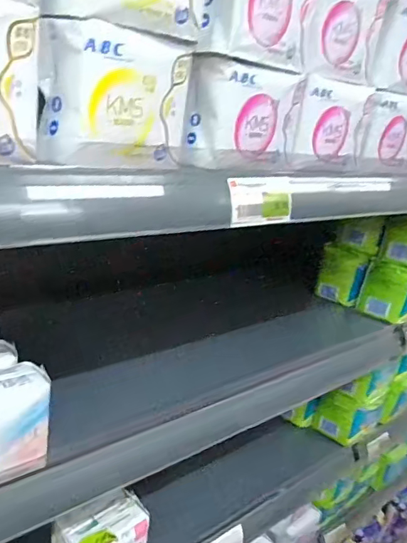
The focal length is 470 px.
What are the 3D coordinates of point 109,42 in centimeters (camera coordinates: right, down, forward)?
(-5.9, -13.6, 30.0)

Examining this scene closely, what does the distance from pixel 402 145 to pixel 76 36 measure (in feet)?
1.41

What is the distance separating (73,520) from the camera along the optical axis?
0.53 m

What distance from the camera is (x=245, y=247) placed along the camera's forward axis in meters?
0.95

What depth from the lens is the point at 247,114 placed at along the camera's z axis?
15.95 inches

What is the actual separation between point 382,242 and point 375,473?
569 millimetres

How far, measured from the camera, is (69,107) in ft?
1.01

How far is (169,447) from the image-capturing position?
878 mm

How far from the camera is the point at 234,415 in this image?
88.8cm

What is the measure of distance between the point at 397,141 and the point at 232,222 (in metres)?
0.28

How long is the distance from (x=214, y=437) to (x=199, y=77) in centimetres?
67.6

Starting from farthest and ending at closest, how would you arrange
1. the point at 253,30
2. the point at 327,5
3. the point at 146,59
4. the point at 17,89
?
the point at 327,5 → the point at 253,30 → the point at 146,59 → the point at 17,89

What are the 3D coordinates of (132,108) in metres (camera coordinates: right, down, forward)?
(-0.049, -0.105, 0.324)

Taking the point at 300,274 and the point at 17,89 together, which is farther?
the point at 300,274

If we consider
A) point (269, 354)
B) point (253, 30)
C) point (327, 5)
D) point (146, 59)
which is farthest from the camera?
point (269, 354)

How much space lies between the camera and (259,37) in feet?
1.27

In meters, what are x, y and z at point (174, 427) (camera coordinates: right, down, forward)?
(-0.059, 0.309, 0.895)

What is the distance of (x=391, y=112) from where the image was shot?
55.7 centimetres

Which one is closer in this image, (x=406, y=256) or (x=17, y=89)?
(x=17, y=89)

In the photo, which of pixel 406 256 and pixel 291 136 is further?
pixel 406 256

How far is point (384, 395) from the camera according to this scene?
0.95 metres

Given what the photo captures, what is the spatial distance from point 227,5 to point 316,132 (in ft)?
0.53

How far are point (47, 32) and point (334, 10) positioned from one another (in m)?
0.27
